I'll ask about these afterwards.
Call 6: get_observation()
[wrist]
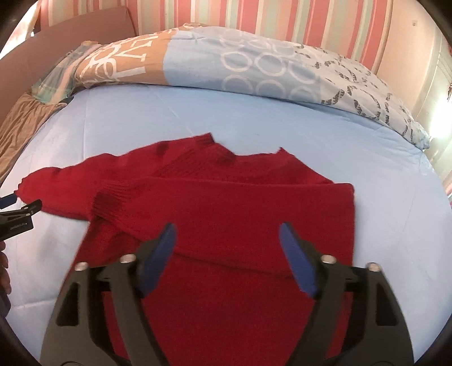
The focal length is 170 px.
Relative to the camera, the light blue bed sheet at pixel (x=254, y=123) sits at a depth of 0.376 m.
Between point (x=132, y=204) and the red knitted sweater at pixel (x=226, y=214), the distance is 0.135 m.
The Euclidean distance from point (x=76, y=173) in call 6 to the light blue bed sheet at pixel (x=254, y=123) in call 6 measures 0.401 m.
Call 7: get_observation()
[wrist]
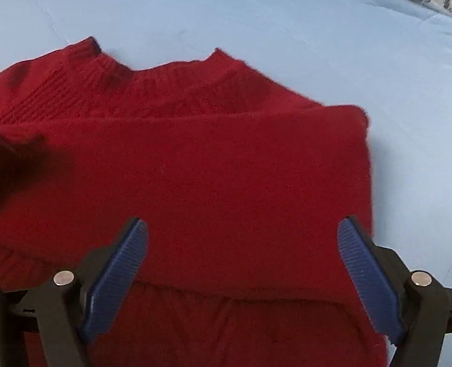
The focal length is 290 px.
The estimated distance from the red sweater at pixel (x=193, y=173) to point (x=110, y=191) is 0.057 m.
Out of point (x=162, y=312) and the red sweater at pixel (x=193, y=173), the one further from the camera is the red sweater at pixel (x=193, y=173).
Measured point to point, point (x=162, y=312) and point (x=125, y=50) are 0.254 m apart.
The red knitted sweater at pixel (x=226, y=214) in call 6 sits 0.219 m from the camera.
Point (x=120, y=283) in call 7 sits 0.088 m from the camera.
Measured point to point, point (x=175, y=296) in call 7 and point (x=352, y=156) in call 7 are 0.154 m apart.
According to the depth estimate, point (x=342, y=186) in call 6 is 0.229 m from the camera.
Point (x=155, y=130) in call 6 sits 0.348 m from the camera.
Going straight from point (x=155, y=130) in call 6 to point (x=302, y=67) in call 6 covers 0.447 m.
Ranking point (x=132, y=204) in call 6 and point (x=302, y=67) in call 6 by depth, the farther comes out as point (x=302, y=67) in call 6.
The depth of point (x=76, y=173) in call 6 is 0.256 m.
